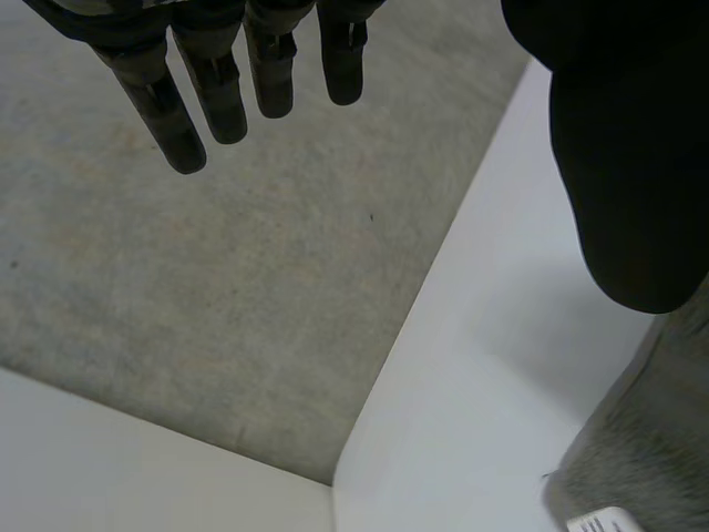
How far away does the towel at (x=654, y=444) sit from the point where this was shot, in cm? Depth: 18.4 centimeters.
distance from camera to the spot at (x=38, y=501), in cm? It's roughly 39.6 centimeters from the lens.
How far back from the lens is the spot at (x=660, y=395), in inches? About 7.5 inches.
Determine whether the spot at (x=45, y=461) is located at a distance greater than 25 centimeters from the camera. Yes.
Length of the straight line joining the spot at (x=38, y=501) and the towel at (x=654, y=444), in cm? Estimated: 49.0 centimeters.
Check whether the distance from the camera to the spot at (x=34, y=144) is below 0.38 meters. No.
